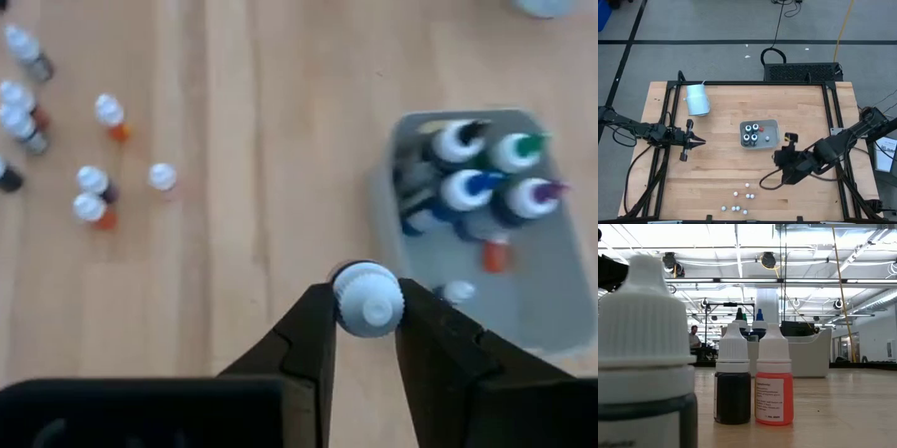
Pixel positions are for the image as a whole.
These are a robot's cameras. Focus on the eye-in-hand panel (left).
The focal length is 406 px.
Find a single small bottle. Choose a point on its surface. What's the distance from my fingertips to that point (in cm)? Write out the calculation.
Where the fingertips would meet: pixel (363, 294), depth ≈ 10.9 cm
Single small bottle: pixel (365, 299), depth ≈ 8.8 cm
Ahead = object depth - fingertip depth = 8.8 - 10.9 = -2.1 cm
Right of the fingertips ≈ -0.2 cm
Down from the fingertips ≈ -0.3 cm
Distance = √(ahead² + right² + down²) = √((-2.1)² + (-0.2)² + (-0.3)²) = 2.1 cm
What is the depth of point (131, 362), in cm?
29.6
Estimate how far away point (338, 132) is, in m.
0.380
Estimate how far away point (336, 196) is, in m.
0.364
